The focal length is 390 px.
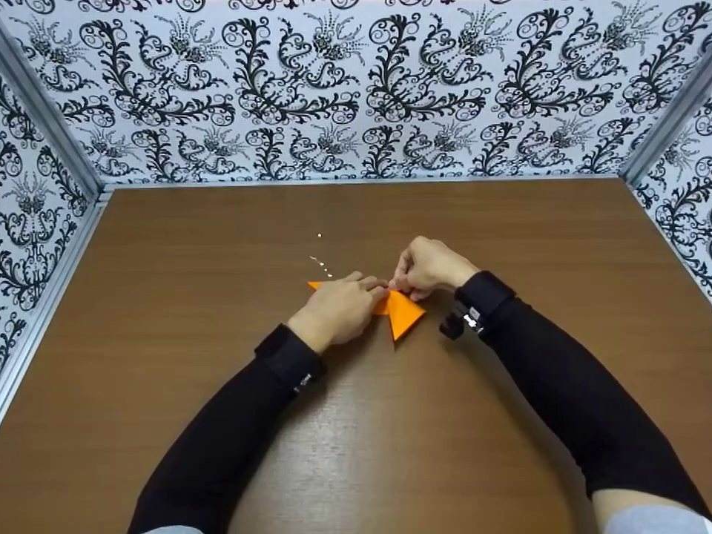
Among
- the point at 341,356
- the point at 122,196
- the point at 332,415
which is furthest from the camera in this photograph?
the point at 122,196

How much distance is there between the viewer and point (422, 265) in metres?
0.595

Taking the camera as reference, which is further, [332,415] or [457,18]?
[457,18]

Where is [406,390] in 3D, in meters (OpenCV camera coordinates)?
(0.072, 0.179, 0.569)

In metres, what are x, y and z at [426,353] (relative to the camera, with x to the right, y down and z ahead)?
(0.109, 0.133, 0.609)

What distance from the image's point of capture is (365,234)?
0.752 m

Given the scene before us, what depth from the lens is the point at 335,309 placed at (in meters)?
0.529

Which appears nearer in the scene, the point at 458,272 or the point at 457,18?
the point at 458,272

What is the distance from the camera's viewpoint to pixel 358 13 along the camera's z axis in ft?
1.981

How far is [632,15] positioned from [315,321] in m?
0.698

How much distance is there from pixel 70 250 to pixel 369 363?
66.8 cm

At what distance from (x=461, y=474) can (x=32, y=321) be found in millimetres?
754

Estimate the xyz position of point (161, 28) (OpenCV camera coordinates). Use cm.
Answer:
(-31.3, -38.4, 60.0)

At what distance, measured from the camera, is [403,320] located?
2.020 ft

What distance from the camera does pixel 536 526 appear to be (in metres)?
0.464

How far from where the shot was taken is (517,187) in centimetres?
89.2

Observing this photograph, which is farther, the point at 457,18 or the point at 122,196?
the point at 122,196

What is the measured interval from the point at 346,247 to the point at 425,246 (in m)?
0.170

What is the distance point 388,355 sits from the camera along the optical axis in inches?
23.80

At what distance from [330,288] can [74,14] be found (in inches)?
23.37

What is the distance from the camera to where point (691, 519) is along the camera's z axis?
0.344 metres

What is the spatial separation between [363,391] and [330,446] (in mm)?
90

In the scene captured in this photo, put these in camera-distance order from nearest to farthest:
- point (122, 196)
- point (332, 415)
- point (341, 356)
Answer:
point (332, 415), point (341, 356), point (122, 196)
